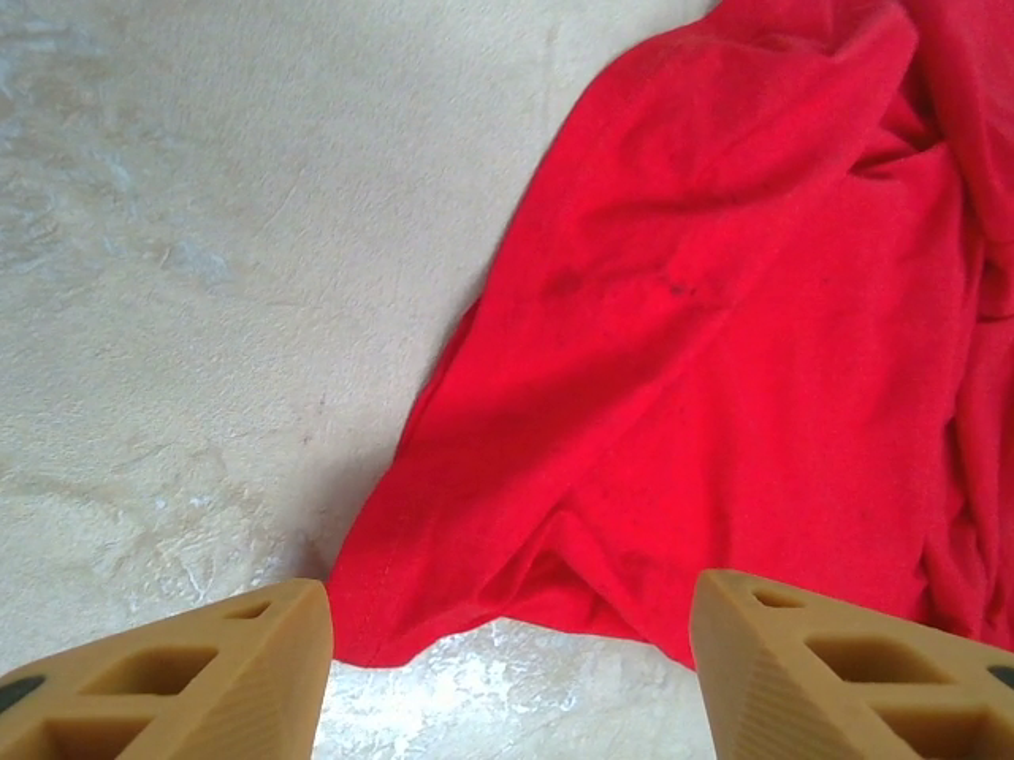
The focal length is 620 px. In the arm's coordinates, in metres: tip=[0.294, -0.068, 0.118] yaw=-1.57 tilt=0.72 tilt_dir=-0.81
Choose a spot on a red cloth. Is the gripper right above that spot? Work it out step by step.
Red cloth: pixel (731, 355)
Spot straight below the gripper: (318, 497)
Error right in the image ≈ 0.169 m
Error up in the image ≈ 0.046 m
Image right, in the arm's axes = (cos(yaw), sin(yaw)) = (cos(-1.57), sin(-1.57)) = (0.001, -1.000)
Image up, in the arm's axes = (-sin(yaw), cos(yaw)) = (1.000, 0.001)
Move = error right × image right + error up × image up = 0.169 × (0.001, -1.000) + 0.046 × (1.000, 0.001) = (0.046, -0.169) m
New position = tip + move = (0.294, -0.068) + (0.046, -0.169) = (0.340, -0.237) m
Distance to move = √(0.046² + (-0.169)²) = 0.175 m
Lined up (within 0.02 m)? 0.175 ≥ 0.02, so no
